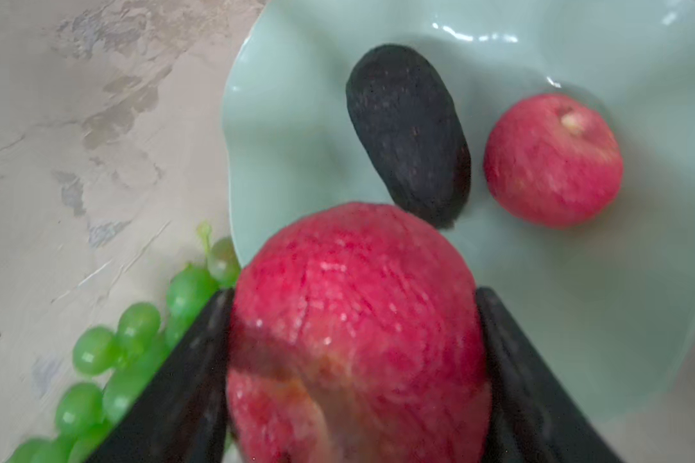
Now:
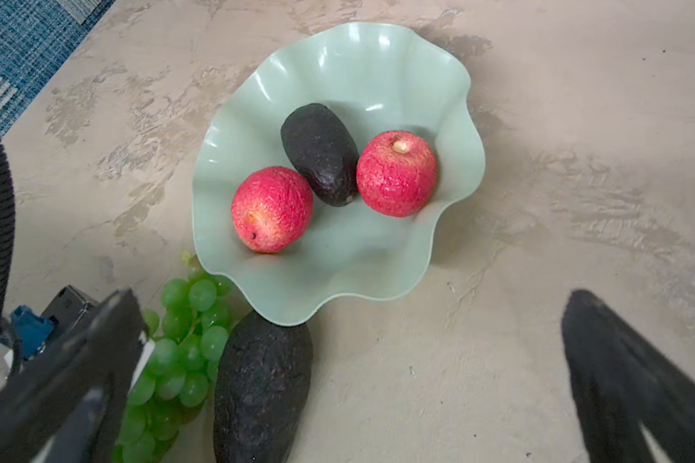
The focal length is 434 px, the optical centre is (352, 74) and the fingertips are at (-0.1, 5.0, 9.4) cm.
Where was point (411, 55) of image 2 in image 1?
out of view
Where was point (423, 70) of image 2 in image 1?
[618, 3]
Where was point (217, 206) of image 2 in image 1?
[259, 175]
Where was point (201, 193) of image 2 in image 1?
[238, 151]
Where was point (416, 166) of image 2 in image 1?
[610, 164]
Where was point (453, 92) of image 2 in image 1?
[678, 53]
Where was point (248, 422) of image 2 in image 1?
out of view
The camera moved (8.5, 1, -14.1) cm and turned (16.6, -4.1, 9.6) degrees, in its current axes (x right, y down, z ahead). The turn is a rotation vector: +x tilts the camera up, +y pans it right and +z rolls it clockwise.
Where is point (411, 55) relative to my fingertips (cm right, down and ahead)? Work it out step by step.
Same point in image 1: out of view, so can't triangulate
Depth by eye ≈ 34.9 cm
Right of the camera = (x − centre x) × depth / focal length = (411 − 352) × 34.9 / 434 = 4.7 cm
Down from the camera = (y − centre y) × depth / focal length = (55 − 74) × 34.9 / 434 = -1.5 cm
Offset = (right, down, depth) − fingertips = (4.7, -1.5, 34.9) − (-0.1, 5.0, 9.4) = (4.8, -6.5, 25.5) cm
Between the fingers? no
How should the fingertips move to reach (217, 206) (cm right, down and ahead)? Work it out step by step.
Same point in image 1: (259, 175)
Lens distortion: small
Corrected for the turn = (259, 175) rotated by (-16.6, 4.1, -9.6) degrees = (313, 333)
Shift in y = 333 − 206 = 127 px
Pixels from centre = 333 − 74 = 259 px
Depth = (focal length × move down − pixels from centre × move ahead) / shift = (434 × 1 − 259 × (-14.1)) / 127 = (434 − (-3651.9)) / 127 = 4085.9 / 127 = 32.2 cm
Right of the camera ≈ -10.0 cm
Down from the camera ≈ 9.2 cm
Offset = (right, down, depth) − fingertips = (-10.0, 9.2, 32.2) − (-0.1, 5.0, 9.4) = (-9.9, 4.2, 22.8) cm
Between the fingers? no
